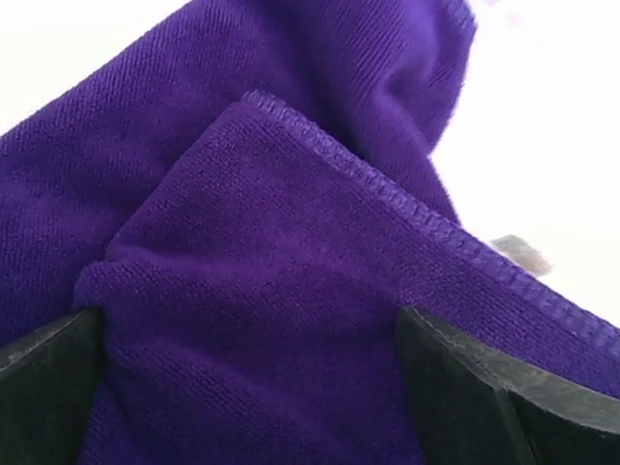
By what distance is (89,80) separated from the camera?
0.14 metres

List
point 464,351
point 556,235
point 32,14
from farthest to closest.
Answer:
1. point 556,235
2. point 32,14
3. point 464,351

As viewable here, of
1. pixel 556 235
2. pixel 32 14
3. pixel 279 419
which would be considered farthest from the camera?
pixel 556 235

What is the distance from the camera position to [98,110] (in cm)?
13.6

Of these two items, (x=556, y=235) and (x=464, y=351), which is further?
(x=556, y=235)

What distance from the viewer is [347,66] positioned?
14.3 centimetres

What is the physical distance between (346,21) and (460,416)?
0.325ft

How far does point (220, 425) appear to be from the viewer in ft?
0.41

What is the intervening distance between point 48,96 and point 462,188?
154mm

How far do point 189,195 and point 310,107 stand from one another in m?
0.04

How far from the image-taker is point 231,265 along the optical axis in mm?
134

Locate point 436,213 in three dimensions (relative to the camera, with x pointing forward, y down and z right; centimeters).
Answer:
(13.9, -0.5, 3.2)

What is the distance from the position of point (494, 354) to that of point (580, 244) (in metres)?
0.16

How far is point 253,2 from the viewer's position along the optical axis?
0.15m

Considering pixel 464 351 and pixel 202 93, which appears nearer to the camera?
pixel 464 351

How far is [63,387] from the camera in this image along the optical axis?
0.11m

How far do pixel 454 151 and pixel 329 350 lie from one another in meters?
0.11

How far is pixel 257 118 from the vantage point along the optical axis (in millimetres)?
139

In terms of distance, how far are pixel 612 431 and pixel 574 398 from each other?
21mm

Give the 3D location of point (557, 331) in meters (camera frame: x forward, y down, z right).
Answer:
(0.132, 0.024, 0.060)

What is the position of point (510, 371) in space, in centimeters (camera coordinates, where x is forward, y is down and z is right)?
(9.6, 2.5, 3.5)

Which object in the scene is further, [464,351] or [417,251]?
[417,251]

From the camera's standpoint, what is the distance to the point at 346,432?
0.432 feet
